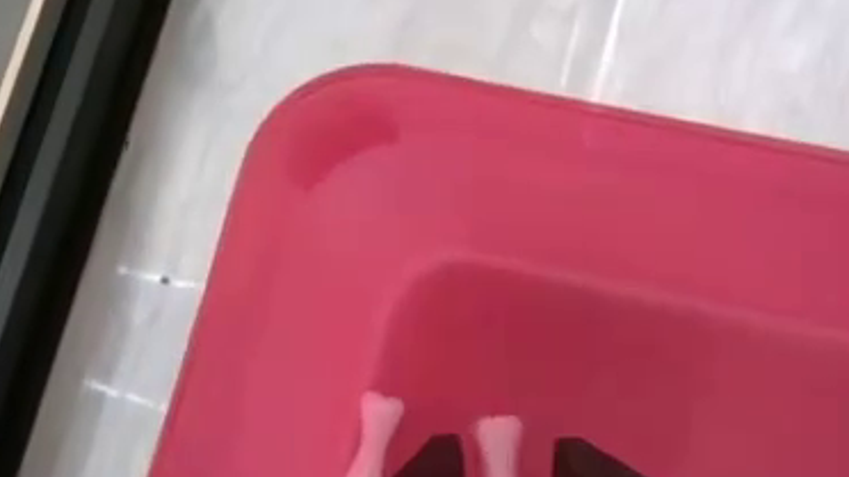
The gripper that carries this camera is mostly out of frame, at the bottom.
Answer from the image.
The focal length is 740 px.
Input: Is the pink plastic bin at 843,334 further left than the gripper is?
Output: no
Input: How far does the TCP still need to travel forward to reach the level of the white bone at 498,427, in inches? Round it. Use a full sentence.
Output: Measured along the approach axis, the fingertips are short of the white bone at 498,427 by 2in.
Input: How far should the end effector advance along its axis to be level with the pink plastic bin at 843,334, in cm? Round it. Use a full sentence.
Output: Along the tool axis, the pink plastic bin at 843,334 sits beyond the tool tip by 4cm.
